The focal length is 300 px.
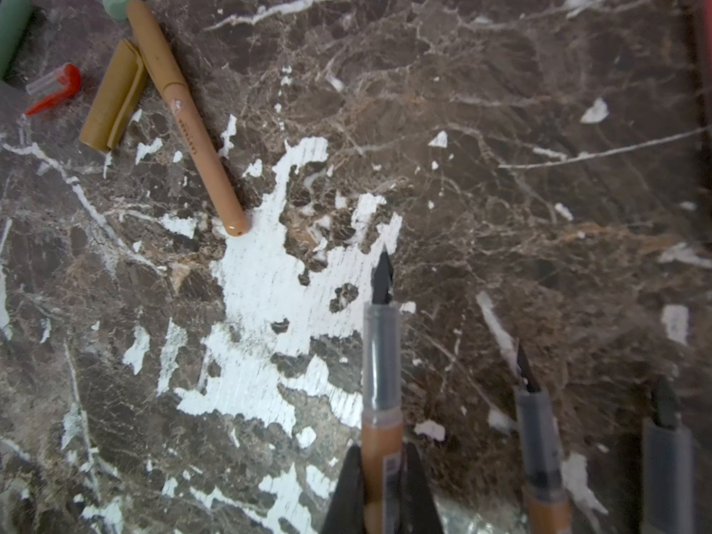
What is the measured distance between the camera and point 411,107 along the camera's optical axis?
0.121 m

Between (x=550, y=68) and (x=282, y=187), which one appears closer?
(x=550, y=68)

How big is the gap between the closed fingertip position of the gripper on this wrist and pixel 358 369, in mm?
32

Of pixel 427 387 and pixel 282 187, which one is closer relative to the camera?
pixel 427 387

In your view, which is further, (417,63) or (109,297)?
(109,297)

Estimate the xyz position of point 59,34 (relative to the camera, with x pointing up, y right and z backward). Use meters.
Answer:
(0.144, -0.195, -0.213)

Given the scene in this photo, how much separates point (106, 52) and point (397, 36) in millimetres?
186

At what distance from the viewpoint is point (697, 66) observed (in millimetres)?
87

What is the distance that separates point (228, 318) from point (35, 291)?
0.511ft

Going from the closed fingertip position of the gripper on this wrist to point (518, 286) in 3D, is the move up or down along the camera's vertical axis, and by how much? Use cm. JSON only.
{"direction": "up", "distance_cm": 4.4}

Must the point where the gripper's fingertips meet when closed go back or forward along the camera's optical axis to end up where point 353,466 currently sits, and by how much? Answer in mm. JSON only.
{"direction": "back", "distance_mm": 17}

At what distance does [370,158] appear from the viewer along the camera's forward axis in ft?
0.415

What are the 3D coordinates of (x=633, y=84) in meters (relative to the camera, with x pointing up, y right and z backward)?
(0.057, 0.092, -0.093)

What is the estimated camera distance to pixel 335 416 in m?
0.126

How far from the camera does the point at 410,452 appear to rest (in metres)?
0.079

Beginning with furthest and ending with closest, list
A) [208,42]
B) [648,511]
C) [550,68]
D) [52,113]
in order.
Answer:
[52,113], [208,42], [550,68], [648,511]

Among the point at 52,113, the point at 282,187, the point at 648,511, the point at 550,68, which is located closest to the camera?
the point at 648,511

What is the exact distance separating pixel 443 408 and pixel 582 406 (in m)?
0.046

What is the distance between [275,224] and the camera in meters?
0.142

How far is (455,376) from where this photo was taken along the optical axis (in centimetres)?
10.9

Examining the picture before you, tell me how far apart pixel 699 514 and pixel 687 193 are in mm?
91

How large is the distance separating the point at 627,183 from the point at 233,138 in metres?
0.166

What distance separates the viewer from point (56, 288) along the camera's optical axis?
0.199m

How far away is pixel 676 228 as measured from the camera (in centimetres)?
8.7

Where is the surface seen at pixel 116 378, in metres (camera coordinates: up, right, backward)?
(-0.058, -0.132, -0.176)

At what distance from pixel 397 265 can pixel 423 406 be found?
51 mm

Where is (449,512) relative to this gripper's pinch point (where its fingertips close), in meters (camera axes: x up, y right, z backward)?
(-0.034, 0.027, -0.013)
